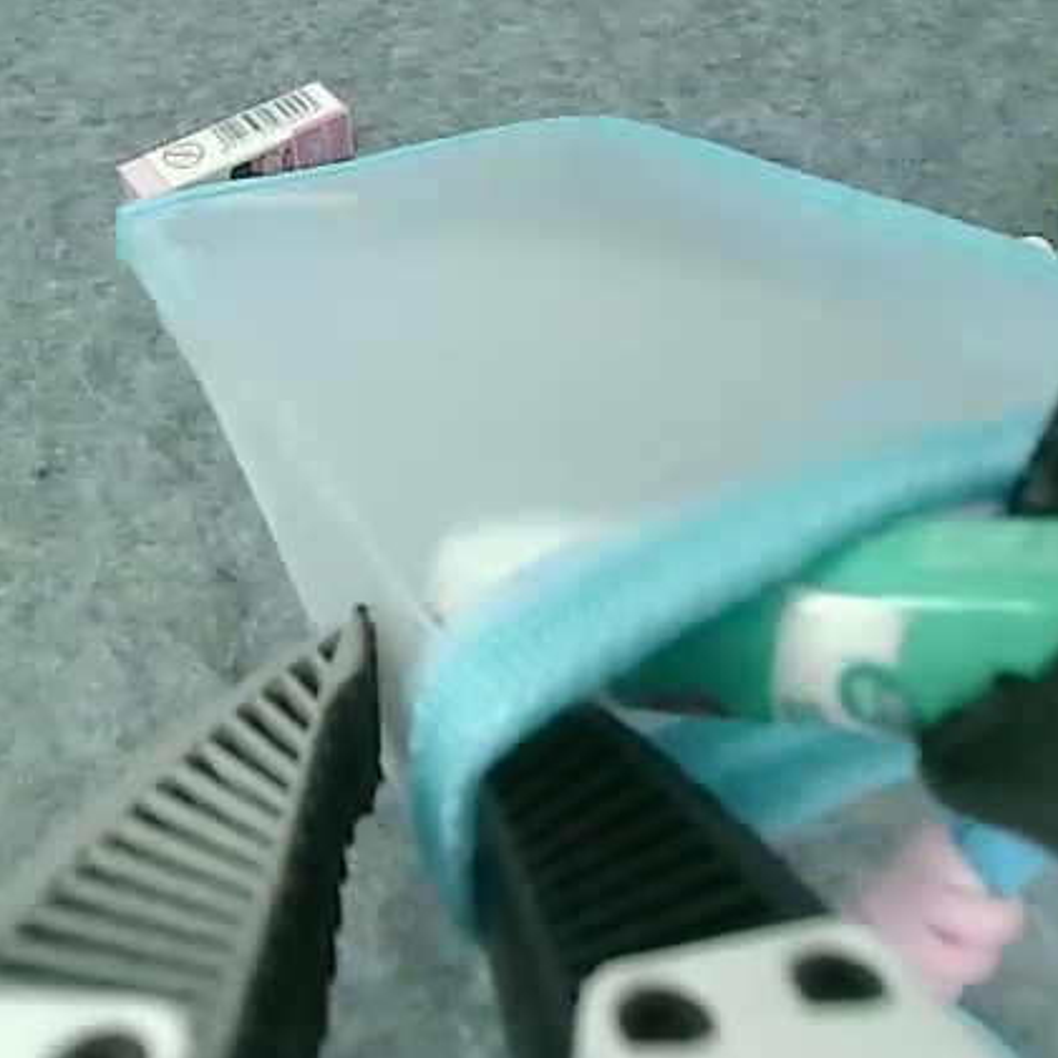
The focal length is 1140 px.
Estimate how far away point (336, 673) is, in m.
0.112
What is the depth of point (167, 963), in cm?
7.6
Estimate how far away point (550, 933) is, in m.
0.078
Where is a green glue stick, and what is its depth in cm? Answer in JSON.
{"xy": [898, 631], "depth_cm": 9.6}
